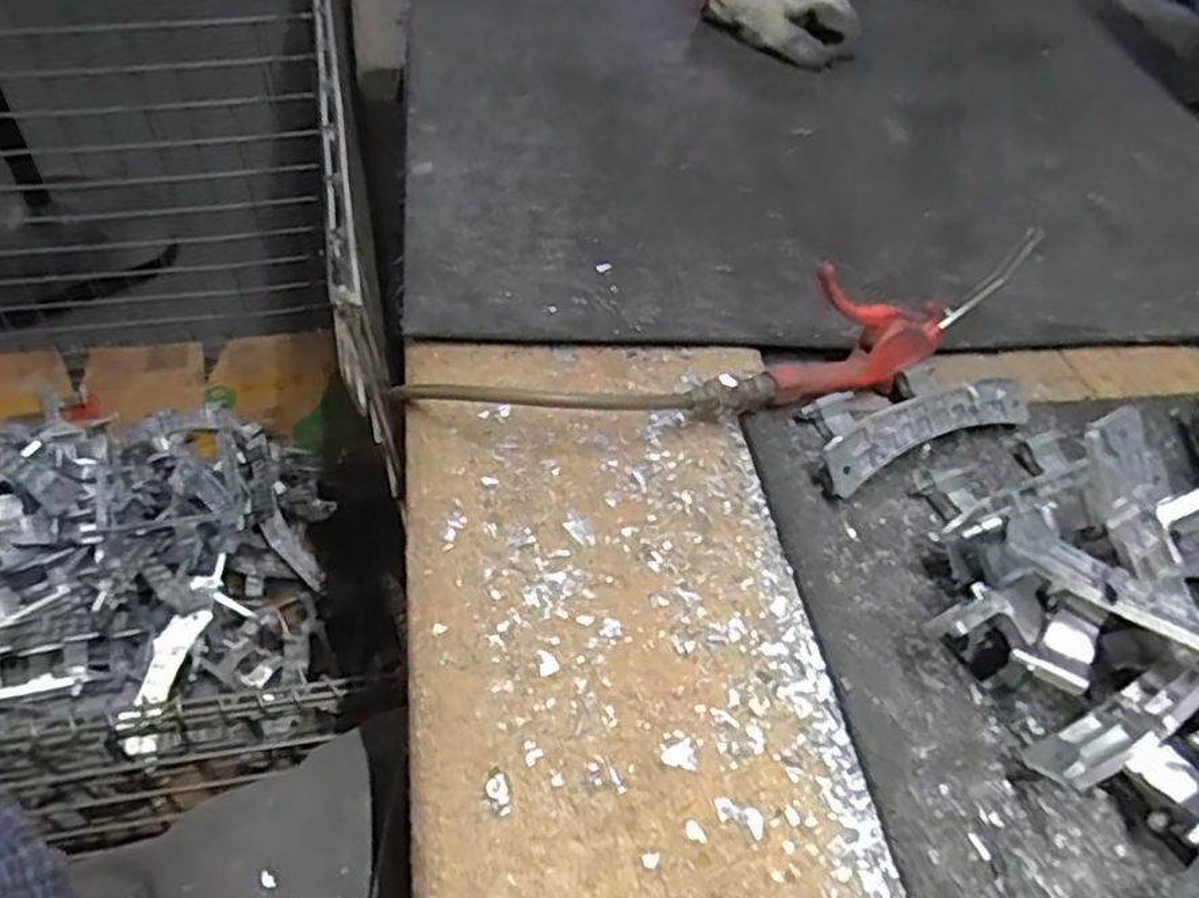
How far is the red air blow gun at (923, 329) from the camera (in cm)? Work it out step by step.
Endpoints: (772, 401), (1042, 232)
Real size: about 20.0 cm
Apparent size = sqrt((1042 - 772)^2 + (401 - 232)^2) = 319 px
Focal length: about 850 px
Depth = focal length * real size / apparent size = 850 * 20.0 / 319 = 53.3 cm
